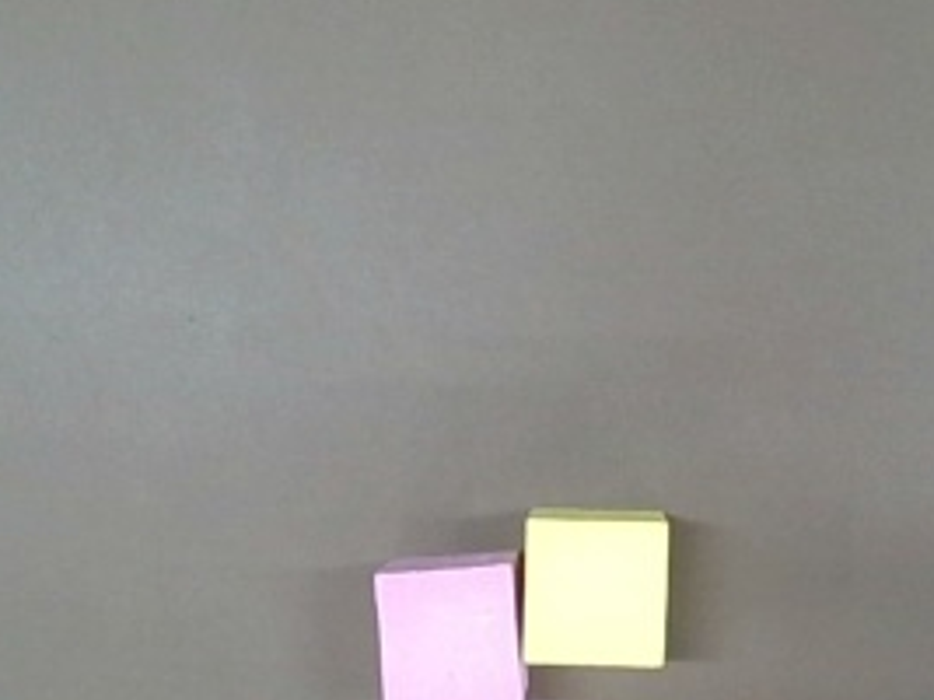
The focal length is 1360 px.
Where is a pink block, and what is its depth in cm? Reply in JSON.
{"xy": [449, 614], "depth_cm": 57.7}
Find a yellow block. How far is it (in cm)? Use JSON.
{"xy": [596, 568], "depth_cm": 57.5}
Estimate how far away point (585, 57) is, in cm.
60.9
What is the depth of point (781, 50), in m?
0.610
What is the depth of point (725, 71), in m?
0.611
